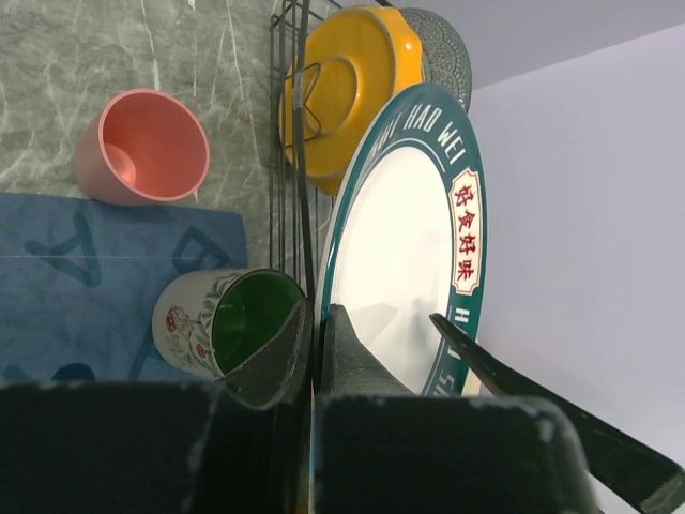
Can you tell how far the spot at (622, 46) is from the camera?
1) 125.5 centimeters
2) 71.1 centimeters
2) 71.1 centimeters
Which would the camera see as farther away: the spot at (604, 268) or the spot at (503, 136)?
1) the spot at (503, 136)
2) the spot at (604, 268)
1) the spot at (503, 136)
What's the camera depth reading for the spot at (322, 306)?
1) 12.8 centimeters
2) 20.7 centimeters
1) 12.8 centimeters
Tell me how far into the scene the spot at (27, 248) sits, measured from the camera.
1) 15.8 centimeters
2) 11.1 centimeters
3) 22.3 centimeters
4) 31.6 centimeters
4) 31.6 centimeters
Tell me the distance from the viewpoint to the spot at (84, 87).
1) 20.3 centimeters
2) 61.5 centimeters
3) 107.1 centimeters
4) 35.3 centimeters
4) 35.3 centimeters
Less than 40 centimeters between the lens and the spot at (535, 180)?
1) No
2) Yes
1) No
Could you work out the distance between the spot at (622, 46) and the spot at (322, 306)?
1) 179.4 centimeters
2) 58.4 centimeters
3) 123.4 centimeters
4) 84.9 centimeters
4) 84.9 centimeters
